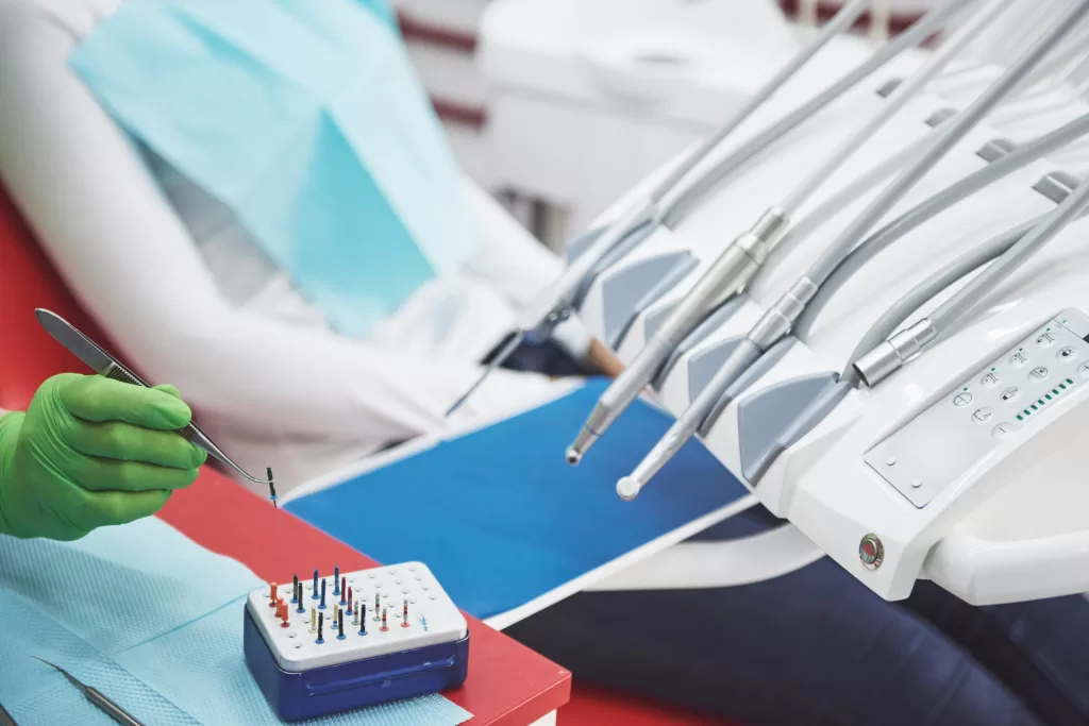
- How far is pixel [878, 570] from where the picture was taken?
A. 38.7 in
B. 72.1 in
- A
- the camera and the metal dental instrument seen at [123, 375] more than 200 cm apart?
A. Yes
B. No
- B
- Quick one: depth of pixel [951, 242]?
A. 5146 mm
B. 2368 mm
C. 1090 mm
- C
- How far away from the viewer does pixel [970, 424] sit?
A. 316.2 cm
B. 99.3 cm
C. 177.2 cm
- B
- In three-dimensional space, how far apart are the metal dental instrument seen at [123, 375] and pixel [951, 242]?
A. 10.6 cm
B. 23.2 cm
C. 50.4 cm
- C
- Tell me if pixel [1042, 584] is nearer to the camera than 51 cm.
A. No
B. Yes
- A
